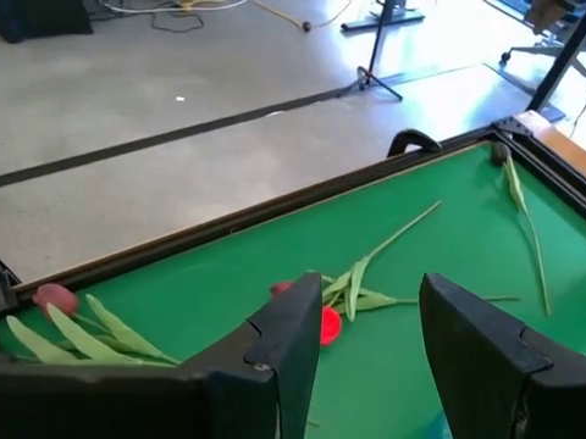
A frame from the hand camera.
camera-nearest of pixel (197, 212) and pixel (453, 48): pixel (197, 212)
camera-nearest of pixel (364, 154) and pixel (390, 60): pixel (364, 154)
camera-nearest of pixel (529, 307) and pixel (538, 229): pixel (529, 307)
